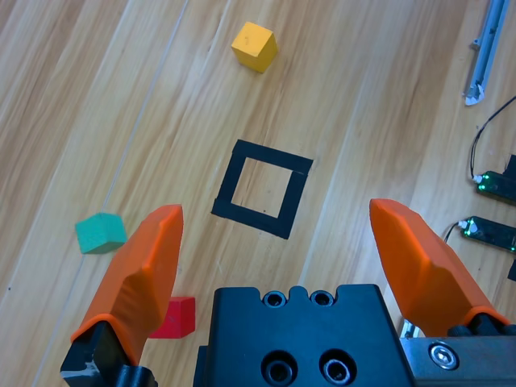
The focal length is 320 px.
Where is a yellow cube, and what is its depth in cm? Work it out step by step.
Pixel: (255, 47)
Edge pixels: (236, 37), (273, 56)
Size in pixels = √((273 - 236)² + (56 - 37)²) = 42 px
Physical size ≈ 5.3 cm
Distance from the camera = focal length · physical size / size in pixels = 320 · 5.3 / 42 = 40.4 cm
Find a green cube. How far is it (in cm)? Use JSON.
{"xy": [101, 234], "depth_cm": 38.6}
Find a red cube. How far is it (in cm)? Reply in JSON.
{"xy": [178, 324], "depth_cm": 34.5}
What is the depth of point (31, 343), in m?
0.425
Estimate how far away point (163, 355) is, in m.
0.384
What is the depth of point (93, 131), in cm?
46.7
